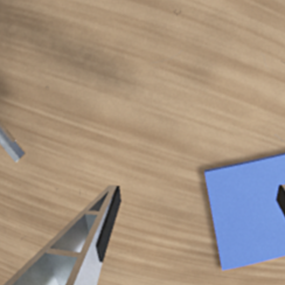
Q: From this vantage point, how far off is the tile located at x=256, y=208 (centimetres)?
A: About 17.6 cm.
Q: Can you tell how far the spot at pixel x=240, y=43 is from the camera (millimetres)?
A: Its depth is about 139 mm.
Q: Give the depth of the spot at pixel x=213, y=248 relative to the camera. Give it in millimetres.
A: 197 mm.
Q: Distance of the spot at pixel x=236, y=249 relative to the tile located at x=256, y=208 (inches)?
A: 1.6 in
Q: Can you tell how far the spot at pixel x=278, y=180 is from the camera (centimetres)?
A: Maybe 16.6 cm.
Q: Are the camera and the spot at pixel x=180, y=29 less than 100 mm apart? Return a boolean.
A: False
